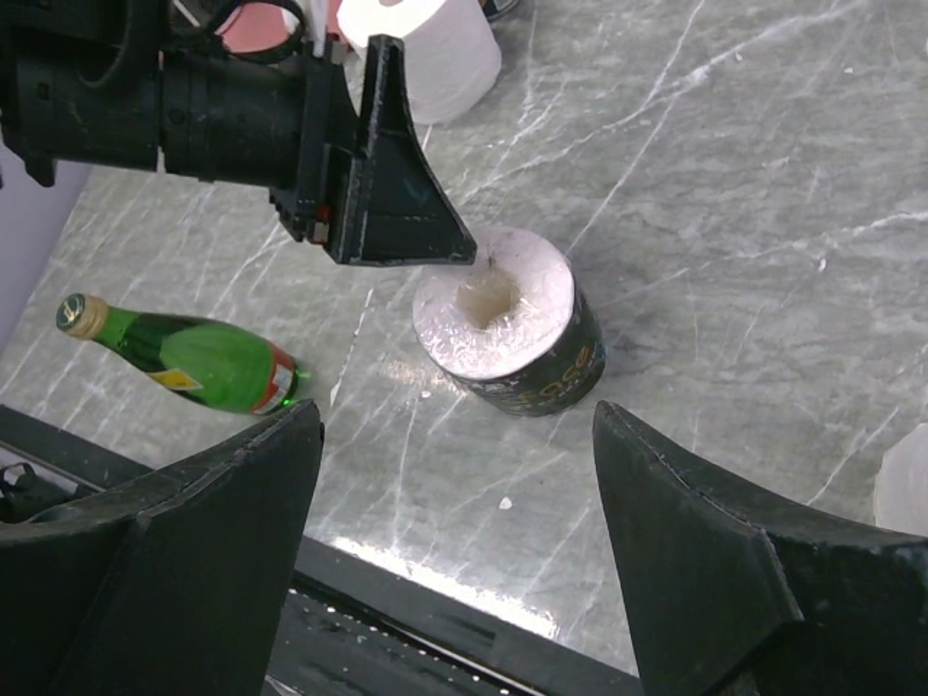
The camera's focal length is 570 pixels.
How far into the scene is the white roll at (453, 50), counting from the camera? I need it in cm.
47.3 centimetres
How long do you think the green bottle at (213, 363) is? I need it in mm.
191 millimetres
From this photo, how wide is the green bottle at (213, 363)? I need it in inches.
2.1 inches
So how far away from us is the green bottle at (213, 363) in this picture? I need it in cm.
42.0 centimetres
